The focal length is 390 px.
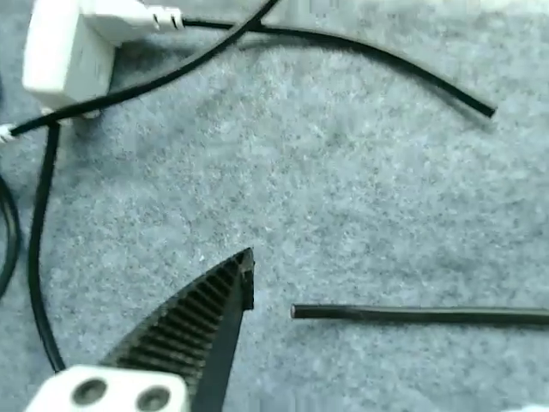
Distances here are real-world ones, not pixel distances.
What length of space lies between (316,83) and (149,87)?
2.58 inches

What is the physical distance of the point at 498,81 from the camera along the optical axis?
5.56 inches

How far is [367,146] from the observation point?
5.84 inches

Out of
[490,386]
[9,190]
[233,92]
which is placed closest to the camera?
[490,386]

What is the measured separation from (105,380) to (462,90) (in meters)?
0.139

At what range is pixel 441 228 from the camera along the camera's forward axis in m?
0.140

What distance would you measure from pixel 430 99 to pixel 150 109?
0.380 ft

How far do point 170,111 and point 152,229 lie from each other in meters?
0.052

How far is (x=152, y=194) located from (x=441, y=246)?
0.117 meters

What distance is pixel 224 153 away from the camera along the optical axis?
0.162 metres

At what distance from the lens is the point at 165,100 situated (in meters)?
0.170

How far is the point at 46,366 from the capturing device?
0.555 feet

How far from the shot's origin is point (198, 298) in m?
0.108

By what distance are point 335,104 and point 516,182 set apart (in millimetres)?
70

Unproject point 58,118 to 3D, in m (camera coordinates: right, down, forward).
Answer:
(-0.088, -0.036, 0.158)

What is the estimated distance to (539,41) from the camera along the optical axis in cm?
14.0

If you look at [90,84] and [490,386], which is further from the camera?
[90,84]

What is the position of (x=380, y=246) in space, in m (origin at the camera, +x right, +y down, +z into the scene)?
(0.039, 0.015, 0.143)

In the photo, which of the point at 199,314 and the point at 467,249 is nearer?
the point at 199,314

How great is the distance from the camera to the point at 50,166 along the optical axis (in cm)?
16.6

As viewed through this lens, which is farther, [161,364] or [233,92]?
[233,92]

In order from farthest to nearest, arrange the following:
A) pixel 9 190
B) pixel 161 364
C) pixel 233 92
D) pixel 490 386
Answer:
pixel 9 190 → pixel 233 92 → pixel 490 386 → pixel 161 364

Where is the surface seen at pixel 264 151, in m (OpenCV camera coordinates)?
(-0.004, -0.023, 0.158)
